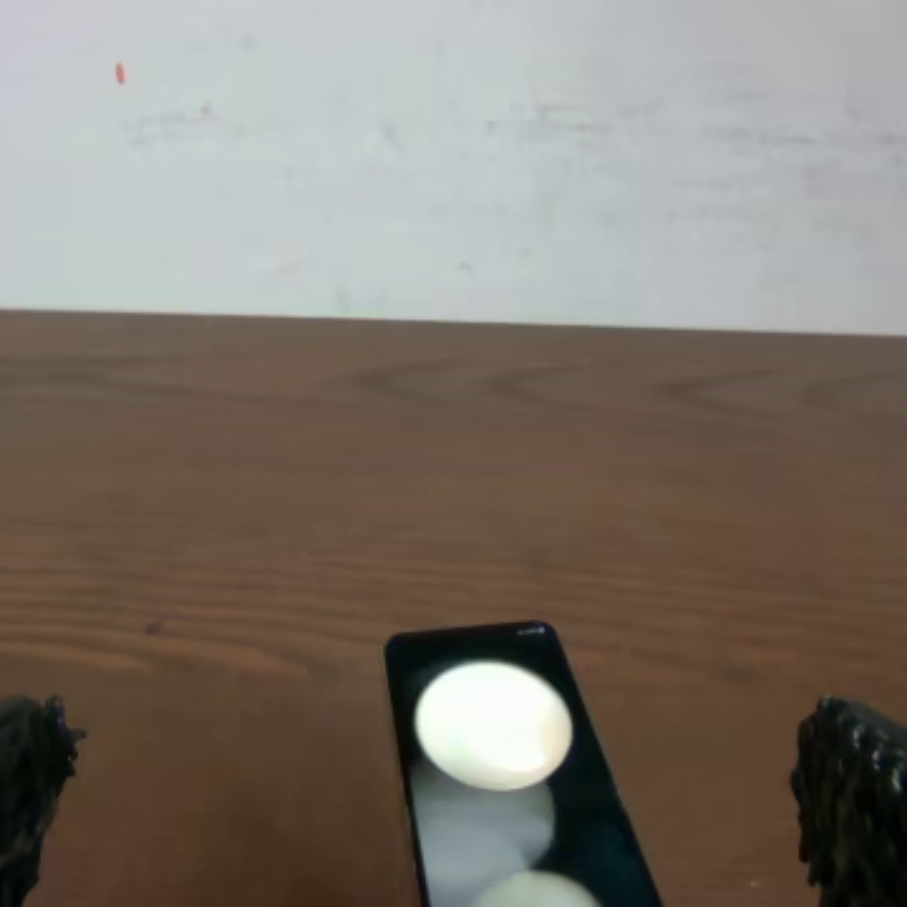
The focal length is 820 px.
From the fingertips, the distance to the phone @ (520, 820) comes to 19 cm.
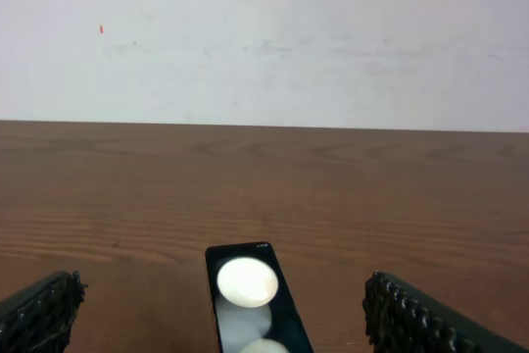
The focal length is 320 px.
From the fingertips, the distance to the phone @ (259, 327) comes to 18 cm.
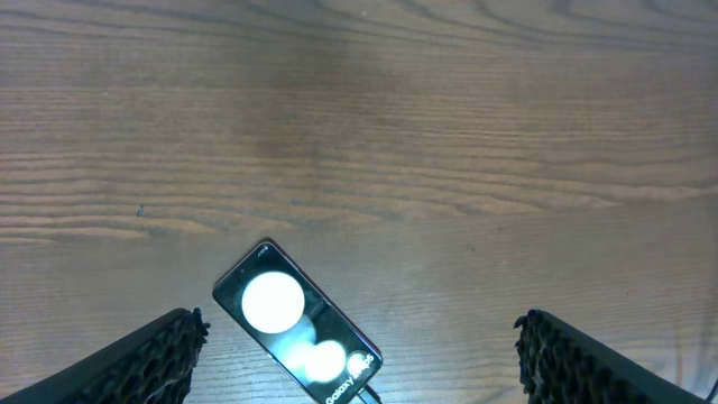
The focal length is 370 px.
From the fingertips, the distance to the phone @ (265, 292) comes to 26 cm.
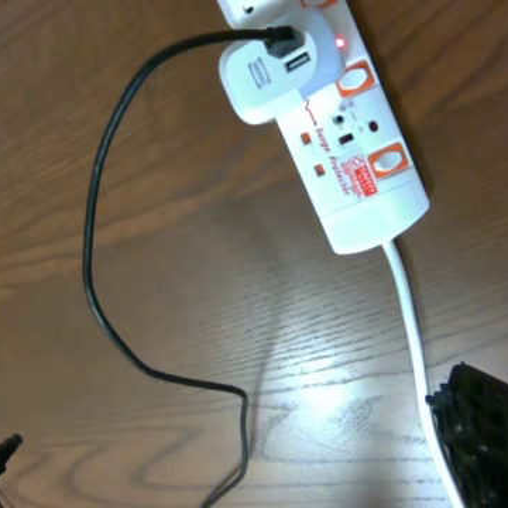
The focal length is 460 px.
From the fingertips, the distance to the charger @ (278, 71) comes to 22 cm.
